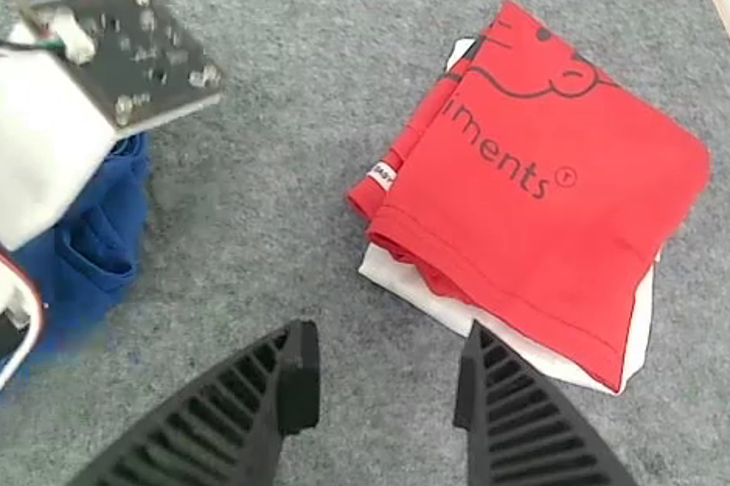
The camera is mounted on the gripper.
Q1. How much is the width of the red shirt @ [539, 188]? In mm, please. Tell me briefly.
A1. Around 169 mm, I'd say.

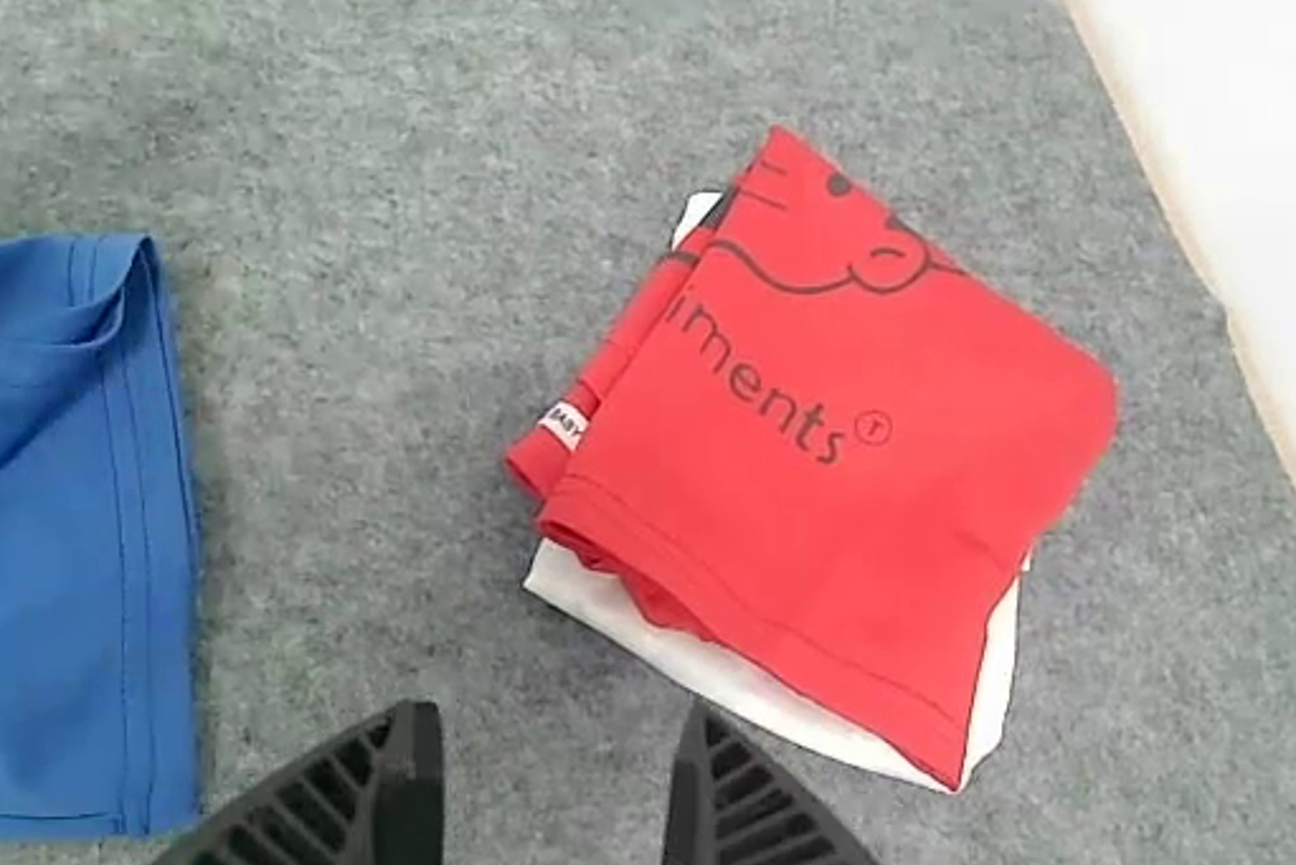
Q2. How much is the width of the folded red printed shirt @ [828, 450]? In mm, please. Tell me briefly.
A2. Around 169 mm, I'd say.

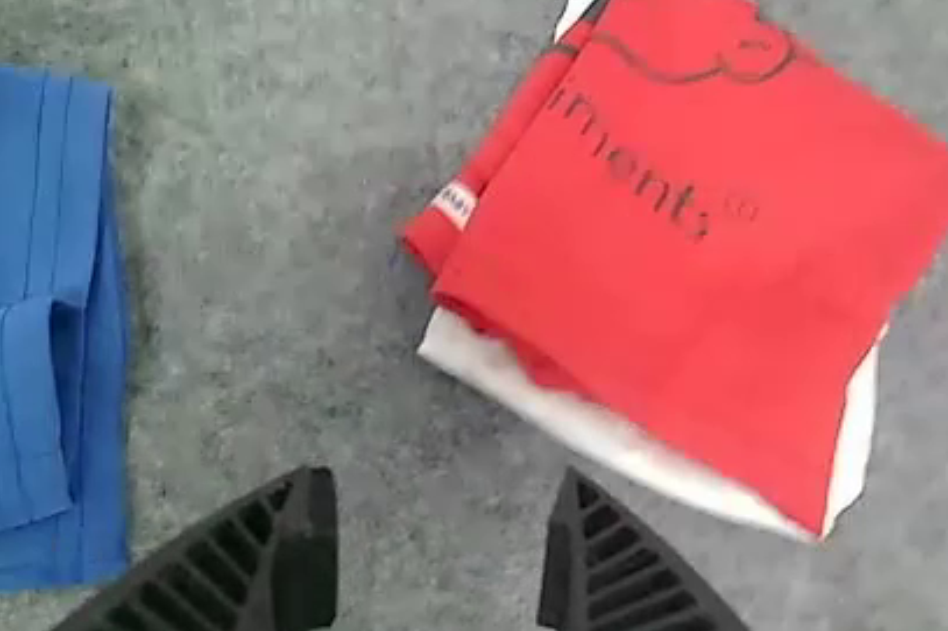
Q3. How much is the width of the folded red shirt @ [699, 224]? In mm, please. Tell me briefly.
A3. Around 145 mm, I'd say.

